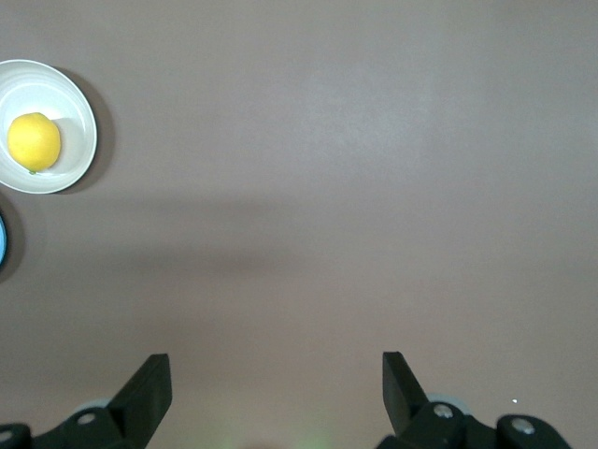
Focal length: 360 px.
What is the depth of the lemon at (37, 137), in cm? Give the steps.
Real size ≈ 7.6 cm
Opposite edges: (18, 163), (50, 120)
Size in pixels = √((50 - 18)² + (163 - 120)²) = 54 px
Depth = focal length · real size / size in pixels = 360 · 7.6 / 54 = 50.7 cm
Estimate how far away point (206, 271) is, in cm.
61.3
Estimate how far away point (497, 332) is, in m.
0.643
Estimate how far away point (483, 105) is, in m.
0.571
